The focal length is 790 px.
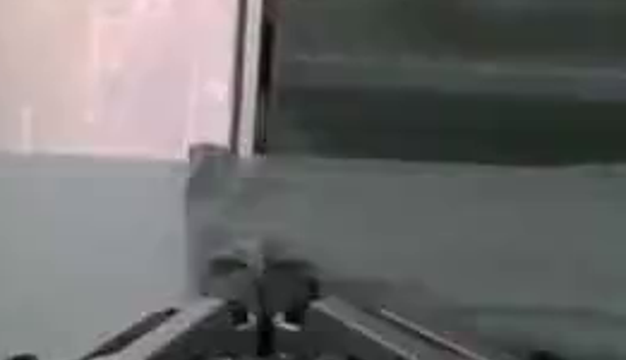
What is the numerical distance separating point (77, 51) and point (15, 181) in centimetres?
121.7

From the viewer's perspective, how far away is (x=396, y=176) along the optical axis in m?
0.54

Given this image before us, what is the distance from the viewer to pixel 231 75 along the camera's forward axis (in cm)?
164.0

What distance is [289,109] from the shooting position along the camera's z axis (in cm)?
145.3

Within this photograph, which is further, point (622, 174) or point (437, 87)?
point (437, 87)

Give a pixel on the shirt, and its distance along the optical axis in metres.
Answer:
(593, 241), 0.486 metres

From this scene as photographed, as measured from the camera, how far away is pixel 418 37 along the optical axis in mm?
1215

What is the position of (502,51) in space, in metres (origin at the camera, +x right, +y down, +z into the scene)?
(0.272, -0.189, 1.183)

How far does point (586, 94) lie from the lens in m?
1.11

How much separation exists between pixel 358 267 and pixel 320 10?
0.95m

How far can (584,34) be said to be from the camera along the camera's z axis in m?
1.32

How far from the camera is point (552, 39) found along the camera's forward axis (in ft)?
4.16

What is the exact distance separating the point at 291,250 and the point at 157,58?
4.182 ft

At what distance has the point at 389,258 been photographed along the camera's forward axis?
43.9 cm

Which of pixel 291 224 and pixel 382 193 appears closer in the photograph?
pixel 291 224

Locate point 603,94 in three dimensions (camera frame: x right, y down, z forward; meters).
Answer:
(0.386, -0.118, 1.117)

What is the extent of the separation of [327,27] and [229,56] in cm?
44.6

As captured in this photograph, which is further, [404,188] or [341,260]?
[404,188]
